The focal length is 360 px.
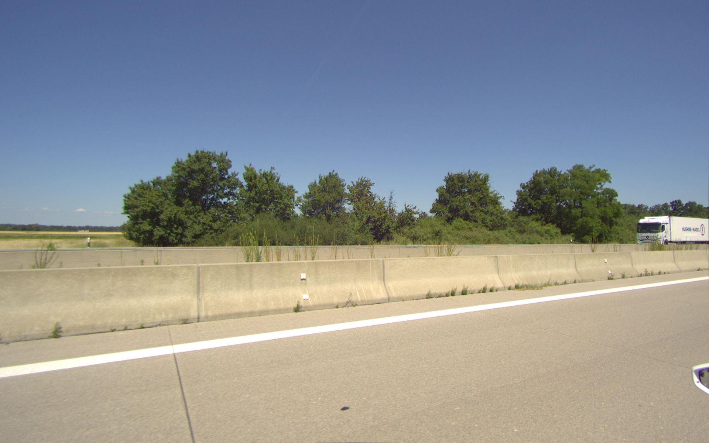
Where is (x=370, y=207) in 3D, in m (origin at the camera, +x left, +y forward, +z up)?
(-1.43, 39.29, 1.75)

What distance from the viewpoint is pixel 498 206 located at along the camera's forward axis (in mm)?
52172

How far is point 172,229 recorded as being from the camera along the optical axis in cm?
3007

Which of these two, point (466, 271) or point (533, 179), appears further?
point (533, 179)

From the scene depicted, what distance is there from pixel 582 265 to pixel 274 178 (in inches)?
1237

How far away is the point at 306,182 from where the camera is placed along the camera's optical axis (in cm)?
4212

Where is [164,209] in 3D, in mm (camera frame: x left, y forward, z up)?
(14977, 28296, 1089)

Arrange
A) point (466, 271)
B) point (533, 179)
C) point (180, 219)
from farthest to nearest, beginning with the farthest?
1. point (533, 179)
2. point (180, 219)
3. point (466, 271)

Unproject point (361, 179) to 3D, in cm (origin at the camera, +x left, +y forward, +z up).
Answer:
(-51, 4026, 472)

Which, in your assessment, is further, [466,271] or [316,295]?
[466,271]

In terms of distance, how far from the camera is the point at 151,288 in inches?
211

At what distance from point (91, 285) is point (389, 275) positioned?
5003mm

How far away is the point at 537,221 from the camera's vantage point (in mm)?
54442

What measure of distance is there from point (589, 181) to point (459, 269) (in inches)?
2292

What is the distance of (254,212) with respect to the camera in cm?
3506

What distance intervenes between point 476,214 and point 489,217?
2926 millimetres

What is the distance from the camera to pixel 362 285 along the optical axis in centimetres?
714

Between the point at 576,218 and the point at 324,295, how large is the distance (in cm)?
5921

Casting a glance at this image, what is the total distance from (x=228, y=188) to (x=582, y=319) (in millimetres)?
31313

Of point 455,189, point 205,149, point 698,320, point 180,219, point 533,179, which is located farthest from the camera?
point 533,179

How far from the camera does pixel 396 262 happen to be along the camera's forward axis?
25.3 ft

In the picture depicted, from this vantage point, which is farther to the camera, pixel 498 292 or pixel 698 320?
pixel 498 292

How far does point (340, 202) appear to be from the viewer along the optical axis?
136 ft
